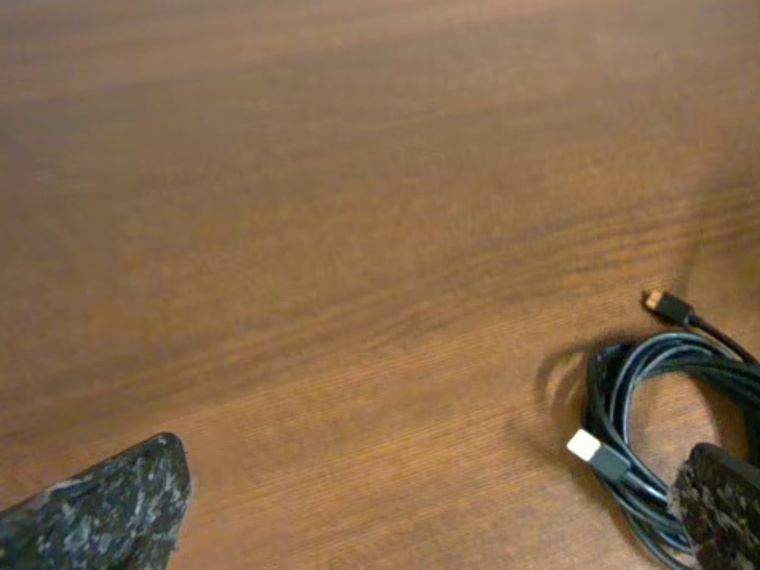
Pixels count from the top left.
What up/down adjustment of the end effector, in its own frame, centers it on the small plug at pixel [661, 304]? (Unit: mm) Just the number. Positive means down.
86
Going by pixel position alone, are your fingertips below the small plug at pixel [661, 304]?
yes
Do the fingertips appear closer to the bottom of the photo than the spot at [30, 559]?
no
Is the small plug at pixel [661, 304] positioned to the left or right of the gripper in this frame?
right
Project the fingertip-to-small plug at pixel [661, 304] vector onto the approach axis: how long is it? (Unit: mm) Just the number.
222
